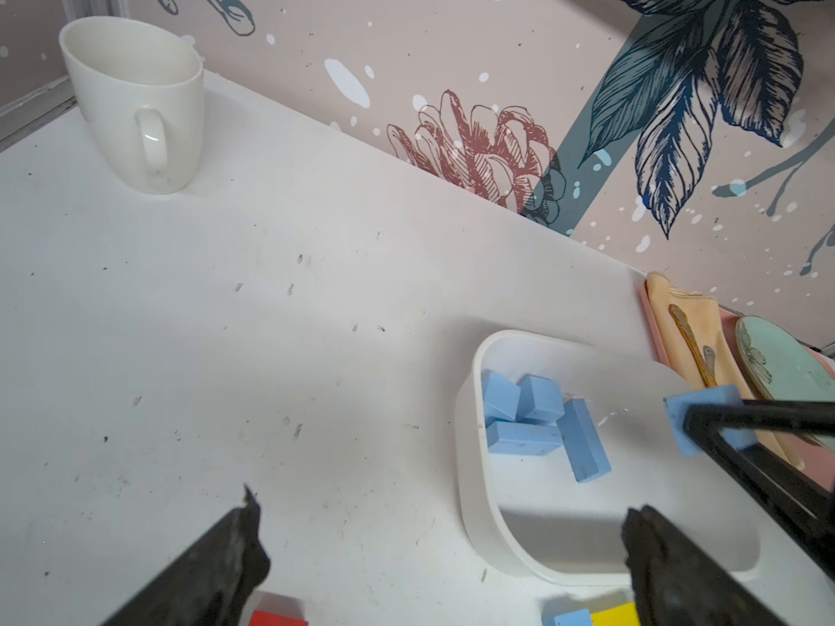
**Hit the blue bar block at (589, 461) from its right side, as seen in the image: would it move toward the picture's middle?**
Yes.

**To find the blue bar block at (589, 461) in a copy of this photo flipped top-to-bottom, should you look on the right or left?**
Right.

